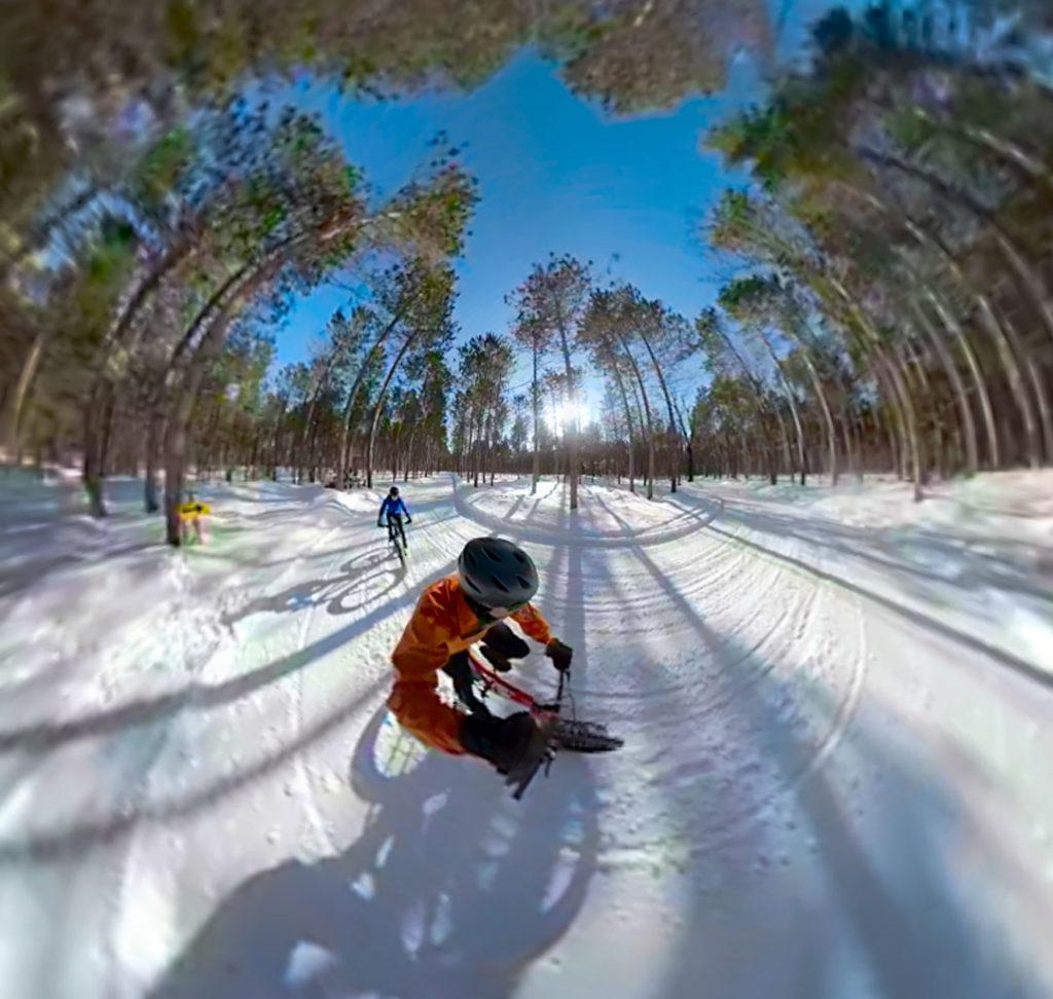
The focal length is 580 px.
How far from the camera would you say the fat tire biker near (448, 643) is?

approx. 6.0 feet

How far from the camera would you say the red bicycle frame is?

approx. 7.7 feet

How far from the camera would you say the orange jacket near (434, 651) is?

approx. 5.8 feet

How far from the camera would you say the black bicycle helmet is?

approx. 6.2 feet

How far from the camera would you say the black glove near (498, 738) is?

approx. 5.7 feet

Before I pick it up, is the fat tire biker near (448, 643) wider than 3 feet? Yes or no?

no

